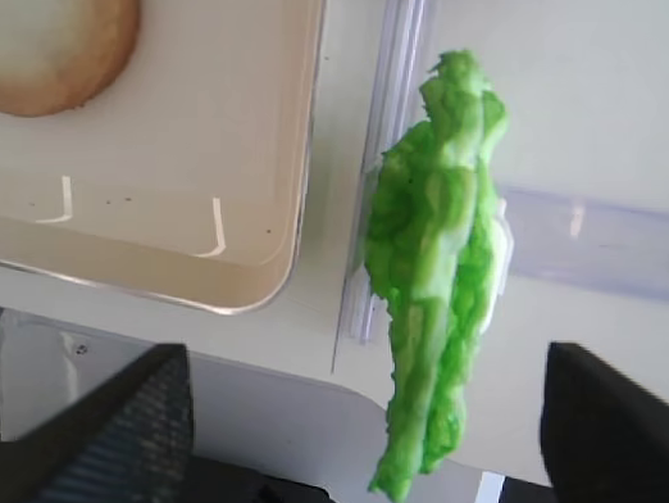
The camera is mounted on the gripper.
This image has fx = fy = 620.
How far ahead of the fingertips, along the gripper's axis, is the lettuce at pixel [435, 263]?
roughly 0.007 metres
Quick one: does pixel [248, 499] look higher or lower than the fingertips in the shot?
lower
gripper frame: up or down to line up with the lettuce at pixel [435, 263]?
up
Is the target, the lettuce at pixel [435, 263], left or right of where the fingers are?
right
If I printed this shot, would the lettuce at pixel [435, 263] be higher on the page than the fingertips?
yes
